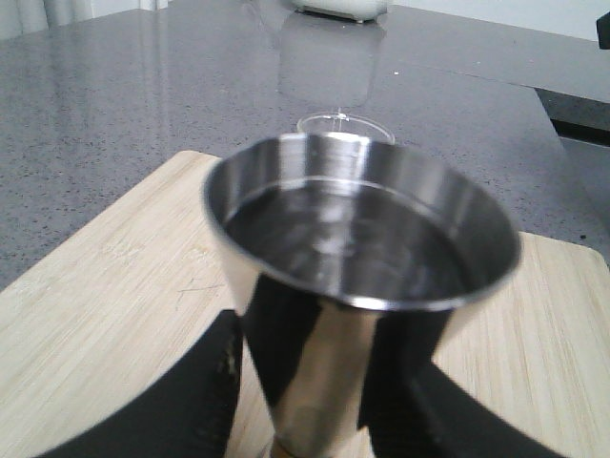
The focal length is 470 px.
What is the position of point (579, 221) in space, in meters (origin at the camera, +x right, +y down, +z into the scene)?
(0.206, 0.009, 0.356)

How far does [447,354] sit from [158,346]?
0.393 ft

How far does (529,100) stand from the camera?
0.62 metres

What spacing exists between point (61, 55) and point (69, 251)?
1.265 ft

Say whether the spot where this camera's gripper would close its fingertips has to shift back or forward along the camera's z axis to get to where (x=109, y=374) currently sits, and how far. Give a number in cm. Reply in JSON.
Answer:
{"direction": "forward", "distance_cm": 5.6}

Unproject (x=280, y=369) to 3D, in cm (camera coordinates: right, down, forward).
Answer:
(-0.4, 2.6, 7.6)

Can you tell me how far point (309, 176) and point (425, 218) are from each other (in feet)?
0.08

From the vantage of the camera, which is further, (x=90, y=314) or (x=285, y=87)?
(x=285, y=87)

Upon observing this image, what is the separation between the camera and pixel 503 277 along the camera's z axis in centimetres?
7.1

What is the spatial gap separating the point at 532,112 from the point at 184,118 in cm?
41.5

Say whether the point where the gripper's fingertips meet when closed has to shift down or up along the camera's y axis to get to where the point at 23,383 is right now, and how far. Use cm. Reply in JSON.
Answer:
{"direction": "down", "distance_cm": 2.7}

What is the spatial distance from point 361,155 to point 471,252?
0.03m

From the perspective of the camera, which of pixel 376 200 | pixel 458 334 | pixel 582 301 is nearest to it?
pixel 376 200

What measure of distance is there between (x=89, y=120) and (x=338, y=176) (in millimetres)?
354

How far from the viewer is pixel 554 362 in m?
0.21

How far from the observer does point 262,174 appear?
0.302 ft

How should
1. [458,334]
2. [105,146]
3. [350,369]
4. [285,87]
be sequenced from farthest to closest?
[285,87], [105,146], [458,334], [350,369]

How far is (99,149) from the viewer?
35.3 cm

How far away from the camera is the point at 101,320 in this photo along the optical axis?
0.19m

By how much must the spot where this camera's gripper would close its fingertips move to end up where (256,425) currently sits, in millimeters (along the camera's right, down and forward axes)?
(-16, 41, 48)

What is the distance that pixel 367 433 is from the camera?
9.8 cm

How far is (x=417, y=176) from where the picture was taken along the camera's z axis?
0.09 meters

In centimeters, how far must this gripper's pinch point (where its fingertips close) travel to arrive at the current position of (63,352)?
11.2

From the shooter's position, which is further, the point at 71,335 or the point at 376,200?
the point at 71,335

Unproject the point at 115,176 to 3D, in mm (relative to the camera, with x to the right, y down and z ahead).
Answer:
(-130, -23, 324)

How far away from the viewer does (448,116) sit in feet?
1.71

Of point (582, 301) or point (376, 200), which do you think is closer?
point (376, 200)
